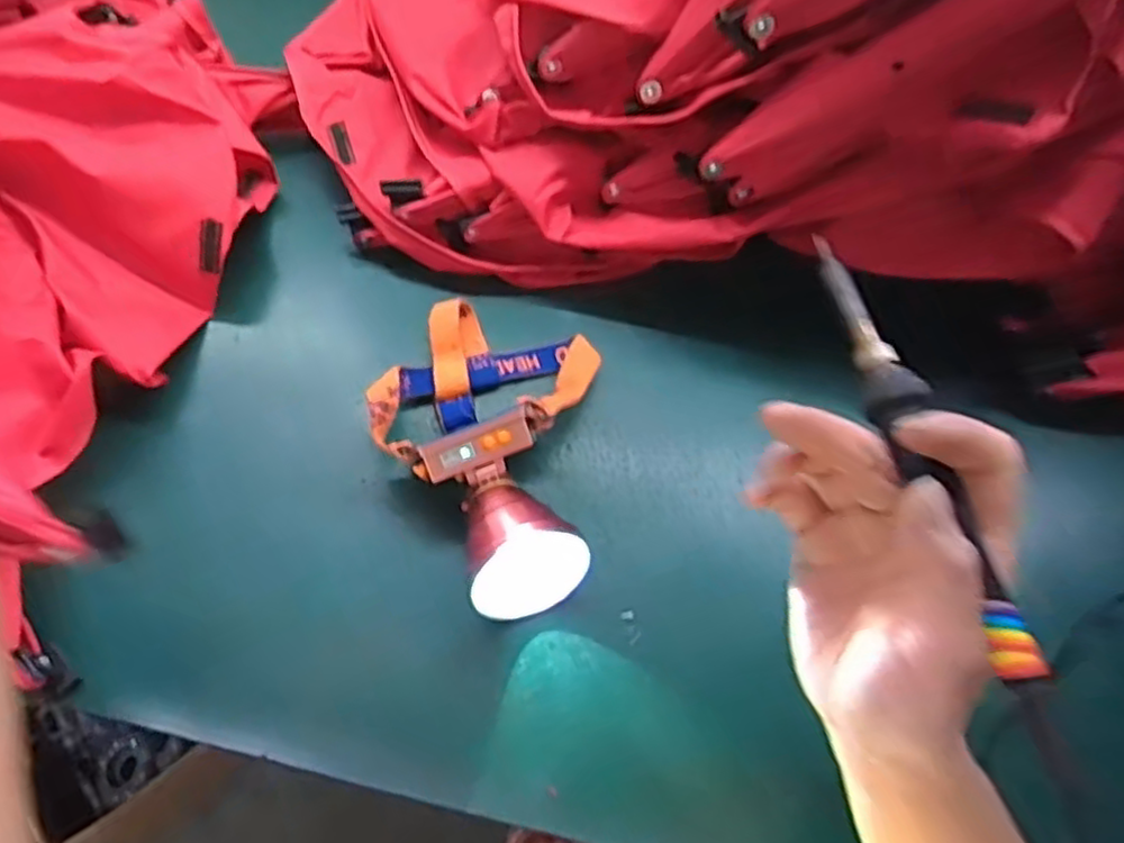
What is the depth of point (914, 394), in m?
0.283
